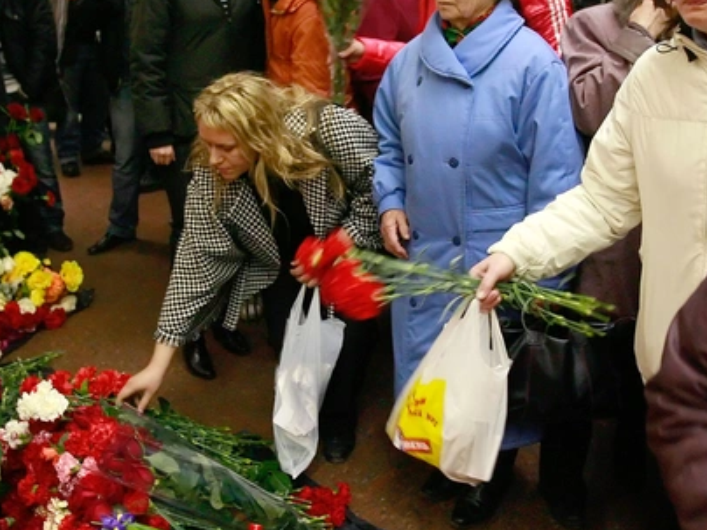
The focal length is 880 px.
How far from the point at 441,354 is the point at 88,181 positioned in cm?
408

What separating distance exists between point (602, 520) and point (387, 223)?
1042mm

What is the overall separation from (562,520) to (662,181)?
127 cm

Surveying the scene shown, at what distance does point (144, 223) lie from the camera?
4.85 meters

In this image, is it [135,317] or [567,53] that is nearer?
[567,53]

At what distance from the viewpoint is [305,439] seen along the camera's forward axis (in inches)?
101

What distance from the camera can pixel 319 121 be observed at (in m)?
2.67

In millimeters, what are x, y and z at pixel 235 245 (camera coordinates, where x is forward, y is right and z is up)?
(2721, -368, 60)

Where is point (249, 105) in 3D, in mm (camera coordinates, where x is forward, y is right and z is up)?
(2443, -292, 447)

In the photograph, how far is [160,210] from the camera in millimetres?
5038

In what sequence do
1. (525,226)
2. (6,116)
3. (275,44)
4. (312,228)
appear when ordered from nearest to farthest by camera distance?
(525,226) < (312,228) < (275,44) < (6,116)

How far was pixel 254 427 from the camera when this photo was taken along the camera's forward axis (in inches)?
118

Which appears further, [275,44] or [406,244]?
[275,44]

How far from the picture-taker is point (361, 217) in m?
2.72

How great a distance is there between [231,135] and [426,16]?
3.15ft

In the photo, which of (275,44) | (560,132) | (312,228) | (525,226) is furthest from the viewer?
(275,44)

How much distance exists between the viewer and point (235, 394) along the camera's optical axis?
3209mm

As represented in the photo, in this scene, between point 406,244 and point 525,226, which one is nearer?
point 525,226

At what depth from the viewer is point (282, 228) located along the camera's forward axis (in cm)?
280

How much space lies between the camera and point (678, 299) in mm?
1723

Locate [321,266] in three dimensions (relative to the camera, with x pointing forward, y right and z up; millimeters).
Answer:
(2054, -77, -3)

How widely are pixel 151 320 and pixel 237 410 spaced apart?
81 cm

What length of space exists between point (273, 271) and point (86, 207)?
2.55 metres
